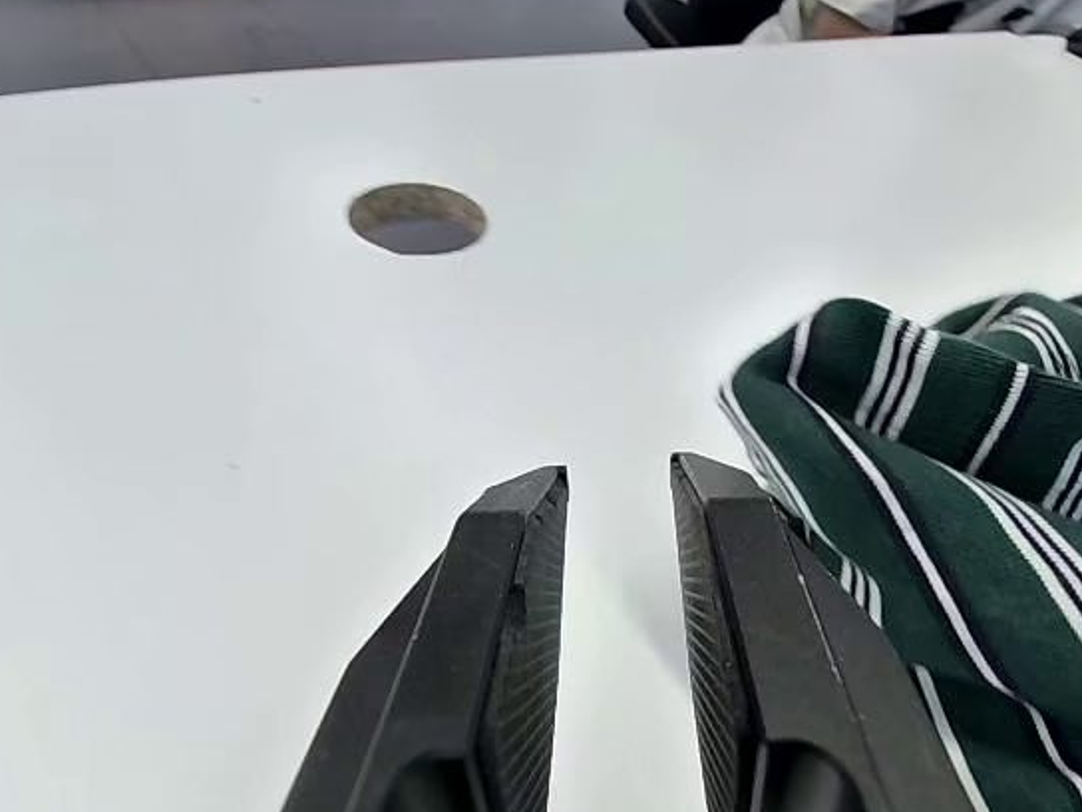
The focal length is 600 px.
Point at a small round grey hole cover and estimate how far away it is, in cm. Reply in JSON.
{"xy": [416, 217], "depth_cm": 28.4}
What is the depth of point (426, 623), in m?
0.063
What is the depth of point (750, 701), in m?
0.055
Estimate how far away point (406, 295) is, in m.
0.249
